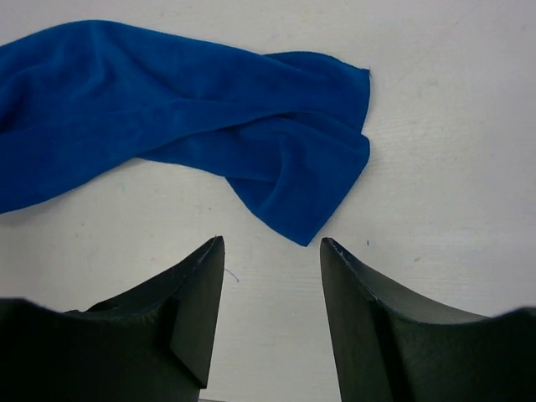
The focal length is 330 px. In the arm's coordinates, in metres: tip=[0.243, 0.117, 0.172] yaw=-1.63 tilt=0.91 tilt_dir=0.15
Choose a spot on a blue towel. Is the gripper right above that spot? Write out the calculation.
Blue towel: pixel (99, 94)
Where the gripper would land: (317, 226)
Error right in the image ≈ -0.228 m
Error up in the image ≈ 0.137 m
Image right, in the arm's axes = (cos(yaw), sin(yaw)) = (cos(-1.63), sin(-1.63)) = (-0.059, -0.998)
Image up, in the arm's axes = (-sin(yaw), cos(yaw)) = (0.998, -0.059)
Move = error right × image right + error up × image up = -0.228 × (-0.059, -0.998) + 0.137 × (0.998, -0.059) = (0.150, 0.219) m
Goal = tip + move = (0.243, 0.117) + (0.150, 0.219) = (0.393, 0.336) m
Distance to move = √(0.150² + 0.219²) = 0.265 m
Lined up (within 0.02 m)? 0.265 ≥ 0.02, so no
